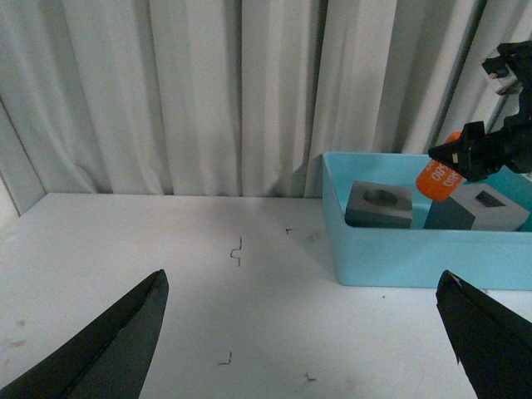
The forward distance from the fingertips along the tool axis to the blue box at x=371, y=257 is 10.0 inches.
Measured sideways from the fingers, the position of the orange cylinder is 7.9 inches right.
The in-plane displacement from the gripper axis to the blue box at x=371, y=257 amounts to 5.0 inches right and 7.8 inches down.
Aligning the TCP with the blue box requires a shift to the right.
